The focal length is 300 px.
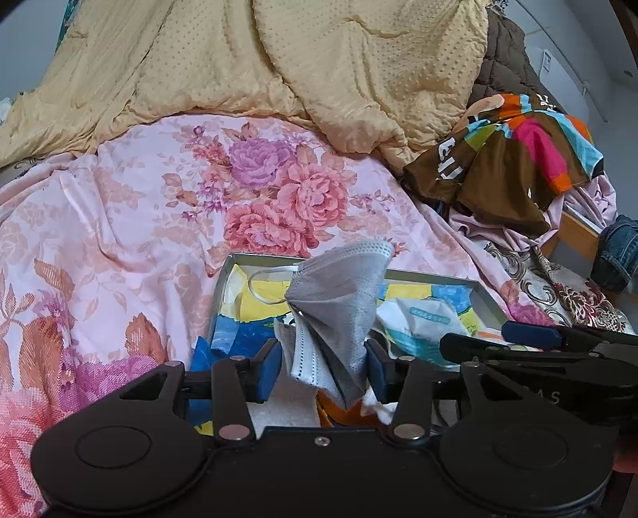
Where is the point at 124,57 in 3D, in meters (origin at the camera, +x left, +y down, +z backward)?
(0.467, -0.510, -0.438)

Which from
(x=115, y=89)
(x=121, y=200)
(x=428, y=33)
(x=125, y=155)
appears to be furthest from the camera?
(x=428, y=33)

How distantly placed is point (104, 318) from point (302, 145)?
469mm

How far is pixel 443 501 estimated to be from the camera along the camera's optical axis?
38mm

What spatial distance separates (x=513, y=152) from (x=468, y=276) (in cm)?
28.4

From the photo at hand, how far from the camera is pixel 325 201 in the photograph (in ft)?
1.66

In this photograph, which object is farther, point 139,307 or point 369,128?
point 369,128

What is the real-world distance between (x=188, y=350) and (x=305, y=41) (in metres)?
0.78

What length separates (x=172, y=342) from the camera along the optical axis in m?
0.20

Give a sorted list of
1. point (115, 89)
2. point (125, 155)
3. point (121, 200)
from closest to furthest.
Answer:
point (121, 200) → point (125, 155) → point (115, 89)

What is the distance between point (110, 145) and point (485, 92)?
0.84 meters

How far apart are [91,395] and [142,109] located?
0.52 m

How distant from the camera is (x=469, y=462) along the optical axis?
46 mm

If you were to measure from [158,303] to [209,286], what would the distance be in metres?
0.06

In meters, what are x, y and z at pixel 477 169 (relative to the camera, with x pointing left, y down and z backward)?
(-0.306, -0.208, -0.508)

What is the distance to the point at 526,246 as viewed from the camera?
0.46 meters

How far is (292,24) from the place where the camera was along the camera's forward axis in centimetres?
57.4

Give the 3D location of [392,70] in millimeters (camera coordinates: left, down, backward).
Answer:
(-189, -557, -660)

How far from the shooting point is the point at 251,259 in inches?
12.91

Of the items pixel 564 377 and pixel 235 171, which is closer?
pixel 564 377

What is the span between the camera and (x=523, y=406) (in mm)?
60

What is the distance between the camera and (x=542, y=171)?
439 millimetres

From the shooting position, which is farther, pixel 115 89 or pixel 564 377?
pixel 115 89
